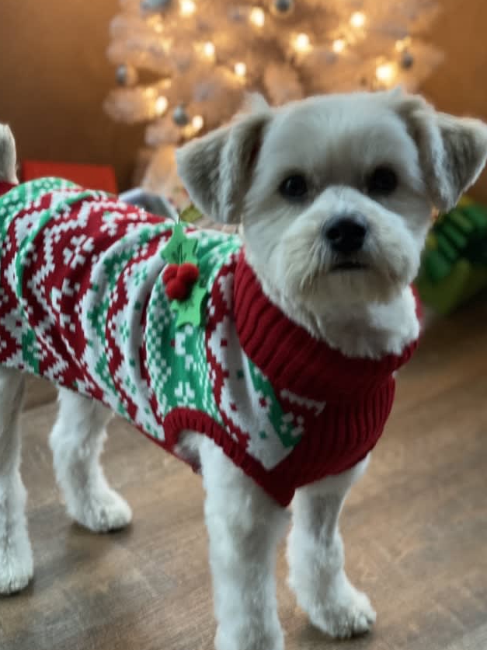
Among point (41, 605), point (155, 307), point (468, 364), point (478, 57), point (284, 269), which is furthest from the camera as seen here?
point (478, 57)

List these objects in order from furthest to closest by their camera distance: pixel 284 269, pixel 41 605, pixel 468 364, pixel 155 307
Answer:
pixel 468 364, pixel 41 605, pixel 155 307, pixel 284 269

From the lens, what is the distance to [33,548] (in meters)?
1.69

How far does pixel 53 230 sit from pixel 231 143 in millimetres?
383

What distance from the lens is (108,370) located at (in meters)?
1.29

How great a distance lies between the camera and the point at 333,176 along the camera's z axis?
1051mm

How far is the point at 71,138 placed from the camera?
2.91 m

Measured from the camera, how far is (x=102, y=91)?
2946mm

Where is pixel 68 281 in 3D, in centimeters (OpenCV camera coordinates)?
(-27, -7, 129)

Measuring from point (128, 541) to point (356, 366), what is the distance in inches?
31.5

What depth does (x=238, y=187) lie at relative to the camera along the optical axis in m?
1.11

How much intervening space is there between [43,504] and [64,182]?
2.39 feet

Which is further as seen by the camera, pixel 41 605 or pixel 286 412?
pixel 41 605

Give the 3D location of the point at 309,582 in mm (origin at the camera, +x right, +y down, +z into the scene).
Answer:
(115, 447, 1456)

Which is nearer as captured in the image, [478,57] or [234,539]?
[234,539]

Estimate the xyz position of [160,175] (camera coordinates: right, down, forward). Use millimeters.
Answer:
(-262, -471, 2666)

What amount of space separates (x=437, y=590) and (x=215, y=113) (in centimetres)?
151

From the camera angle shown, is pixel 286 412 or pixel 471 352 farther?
pixel 471 352

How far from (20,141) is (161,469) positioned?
1400 millimetres

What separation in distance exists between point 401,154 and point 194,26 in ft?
5.11

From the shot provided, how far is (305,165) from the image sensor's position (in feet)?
3.44

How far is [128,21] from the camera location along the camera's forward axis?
252 centimetres

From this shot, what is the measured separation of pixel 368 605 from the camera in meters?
1.49
